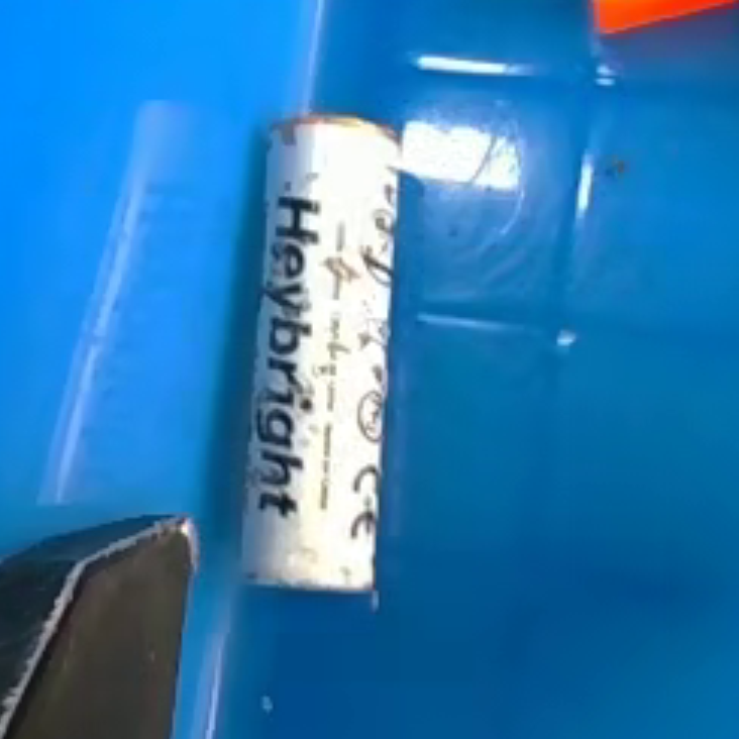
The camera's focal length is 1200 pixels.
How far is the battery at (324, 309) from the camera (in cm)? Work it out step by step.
True size ≈ 5.1 cm
Edges: (306, 590), (337, 118)
Size in pixels = √((337 - 306)² + (590 - 118)²) = 473 px
Distance from the camera = focal length × true size / size in pixels = 1200 × 5.1 / 473 = 12.9 cm
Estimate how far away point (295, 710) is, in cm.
13.3
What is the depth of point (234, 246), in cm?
12.4
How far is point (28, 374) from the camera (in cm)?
9.3
